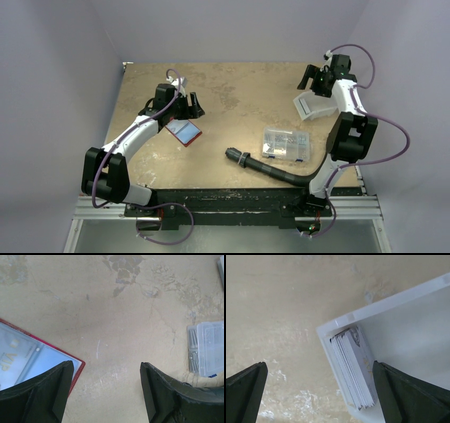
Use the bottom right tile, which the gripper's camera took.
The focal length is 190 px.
Give the depth of the white tray at (406, 295) relative to the camera. Use cm. Round it. Use a full sentence.
=> Along the camera's viewing axis, the white tray at (406, 295) is 25cm out.
How far off is the credit cards at (355, 366) from whoever took this picture (cm)? Round it. Use a full sentence.
=> The estimated depth of the credit cards at (355, 366) from the camera is 21cm.
How far laterally do the gripper fingers have to travel to be aligned with the white tray at (406, 295) (cm)? Round it. Use a full sentence.
=> The lateral offset of the white tray at (406, 295) from the gripper fingertips is 11cm to the right.
